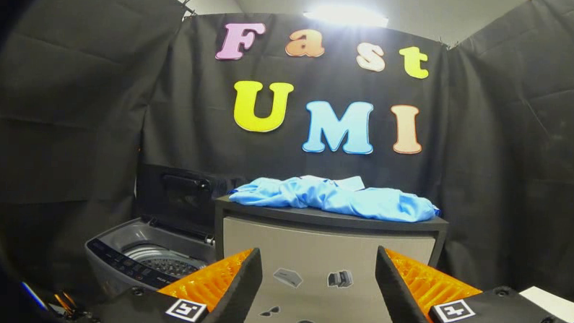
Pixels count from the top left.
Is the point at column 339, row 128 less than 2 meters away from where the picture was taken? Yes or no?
Yes.

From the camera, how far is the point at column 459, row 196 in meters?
The depth is 0.921 meters.

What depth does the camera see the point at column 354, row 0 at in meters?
It's roughly 1.969 meters from the lens.

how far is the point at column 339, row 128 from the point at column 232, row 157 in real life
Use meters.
approx 0.571 meters

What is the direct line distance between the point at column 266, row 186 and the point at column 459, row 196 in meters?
Looks like 1.013 meters.

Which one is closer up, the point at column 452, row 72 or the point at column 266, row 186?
The point at column 266, row 186 is nearer the lens.

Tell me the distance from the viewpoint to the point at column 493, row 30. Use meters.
0.677 meters, roughly.

